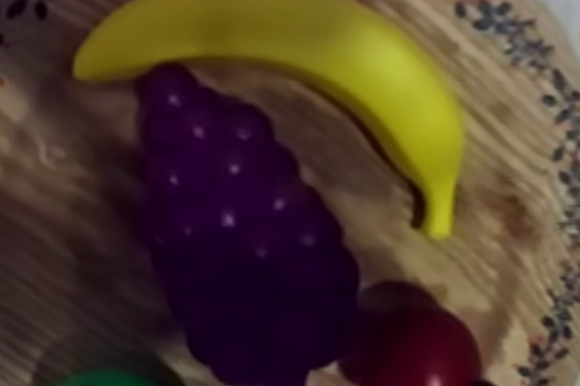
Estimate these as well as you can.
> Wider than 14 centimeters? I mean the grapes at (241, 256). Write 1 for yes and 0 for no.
0
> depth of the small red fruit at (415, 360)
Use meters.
0.205 meters.
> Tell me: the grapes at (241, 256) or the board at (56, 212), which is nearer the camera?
The grapes.
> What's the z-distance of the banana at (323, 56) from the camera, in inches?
7.1 inches.
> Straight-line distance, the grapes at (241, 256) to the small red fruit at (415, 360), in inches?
3.0 inches.
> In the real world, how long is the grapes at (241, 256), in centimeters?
11.7 centimeters.
